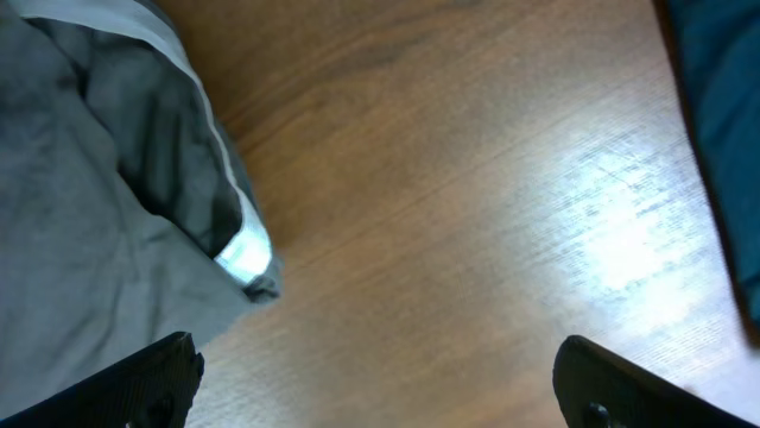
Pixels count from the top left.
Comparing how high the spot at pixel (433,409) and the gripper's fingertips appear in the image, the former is lower.
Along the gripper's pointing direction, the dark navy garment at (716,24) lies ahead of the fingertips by 0.145 m.
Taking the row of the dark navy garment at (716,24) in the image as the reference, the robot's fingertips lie below it.
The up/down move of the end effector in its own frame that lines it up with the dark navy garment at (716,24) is 0.077 m up.
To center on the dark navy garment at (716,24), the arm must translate right.
